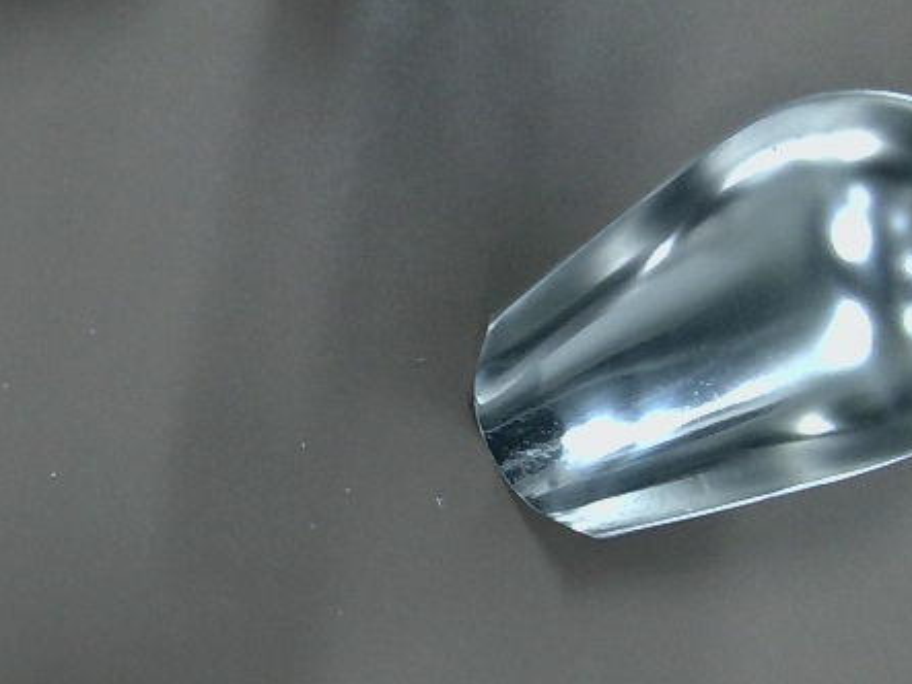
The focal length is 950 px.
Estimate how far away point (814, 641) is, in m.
0.289
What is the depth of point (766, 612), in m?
0.289
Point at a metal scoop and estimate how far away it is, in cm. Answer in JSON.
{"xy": [750, 320], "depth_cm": 26.3}
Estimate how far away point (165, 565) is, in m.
0.287
